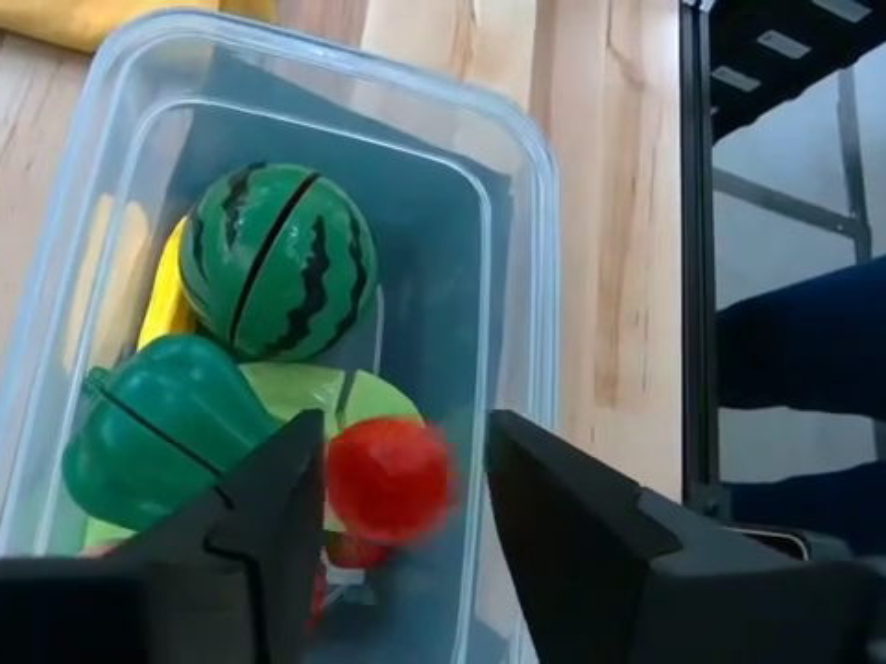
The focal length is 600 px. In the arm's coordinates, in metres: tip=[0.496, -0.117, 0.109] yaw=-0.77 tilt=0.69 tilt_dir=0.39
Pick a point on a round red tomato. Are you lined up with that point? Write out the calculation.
Round red tomato: pixel (390, 482)
Where the gripper would land if lowered vertically: (368, 454)
Error right in the image ≈ 0.005 m
Error up in the image ≈ -0.006 m
Image right, in the arm's axes = (cos(yaw), sin(yaw)) = (cos(-0.77), sin(-0.77)) = (0.718, -0.696)
Image up, in the arm's axes = (-sin(yaw), cos(yaw)) = (0.696, 0.718)
Move = error right * image right + error up * image up = 0.005 * (0.718, -0.696) + (-0.006) * (0.696, 0.718) = (-0.001, -0.008) m
Goal = tip + move = (0.496, -0.117) + (-0.001, -0.008) = (0.495, -0.125) m
Distance to move = sqrt((-0.001)^2 + (-0.008)^2) = 0.008 m
Lined up (within 0.02 m)? 0.008 < 0.02, so yes
